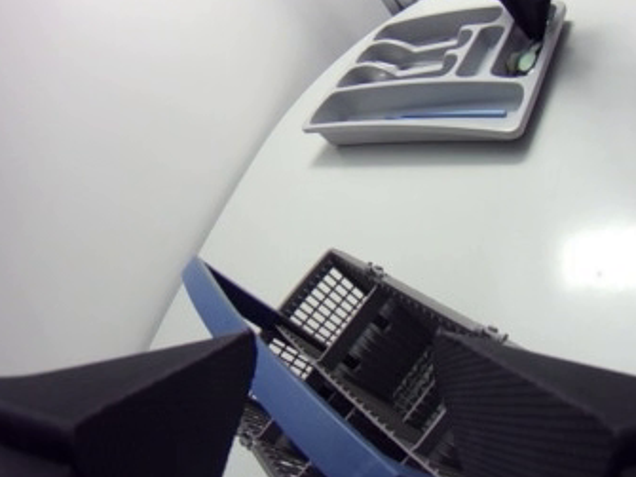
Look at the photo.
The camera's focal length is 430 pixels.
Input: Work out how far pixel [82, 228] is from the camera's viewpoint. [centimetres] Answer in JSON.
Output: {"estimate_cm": 64}
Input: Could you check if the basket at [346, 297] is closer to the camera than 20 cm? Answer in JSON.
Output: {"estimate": false}
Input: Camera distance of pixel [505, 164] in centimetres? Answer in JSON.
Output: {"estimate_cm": 43}
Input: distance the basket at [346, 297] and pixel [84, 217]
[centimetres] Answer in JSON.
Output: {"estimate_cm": 50}
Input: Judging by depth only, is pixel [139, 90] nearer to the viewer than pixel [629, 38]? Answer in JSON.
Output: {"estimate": false}
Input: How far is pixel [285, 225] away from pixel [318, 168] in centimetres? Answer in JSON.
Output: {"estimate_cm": 11}
